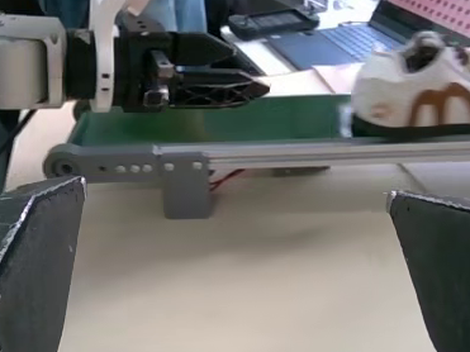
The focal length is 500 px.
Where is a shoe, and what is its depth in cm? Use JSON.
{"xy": [425, 90], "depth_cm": 35.7}
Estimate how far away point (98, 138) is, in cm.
39.0
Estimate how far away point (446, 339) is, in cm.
8.4
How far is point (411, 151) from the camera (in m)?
0.370
